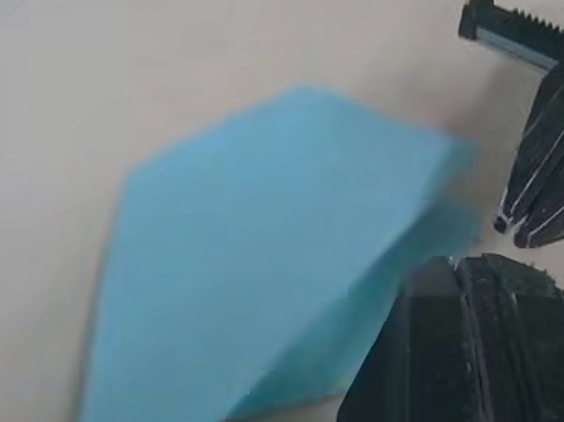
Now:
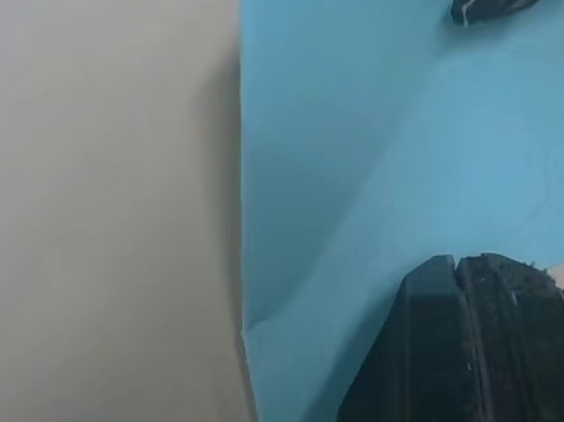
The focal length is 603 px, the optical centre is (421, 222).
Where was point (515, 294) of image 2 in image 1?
on the gripper
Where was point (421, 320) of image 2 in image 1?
on the gripper
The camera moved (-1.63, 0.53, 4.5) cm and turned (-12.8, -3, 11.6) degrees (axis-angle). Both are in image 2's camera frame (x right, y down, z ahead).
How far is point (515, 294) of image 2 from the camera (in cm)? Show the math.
Same point in image 1: it moves with the camera, so can't triangulate
Depth by eye: about 7.3 cm
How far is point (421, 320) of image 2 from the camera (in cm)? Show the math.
Same point in image 1: it moves with the camera, so can't triangulate
Depth by eye: about 7.0 cm
